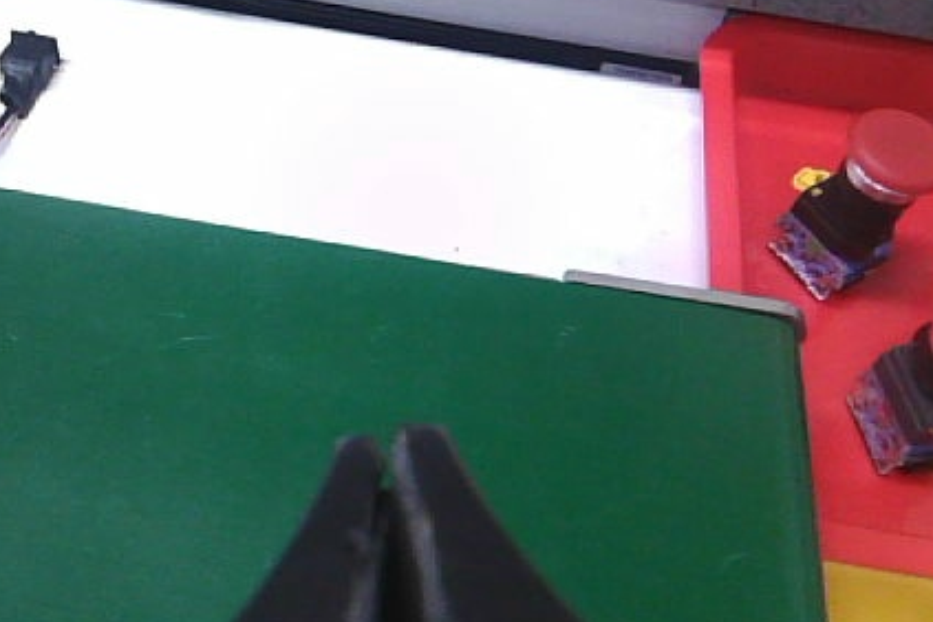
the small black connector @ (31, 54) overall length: 3.4 cm.
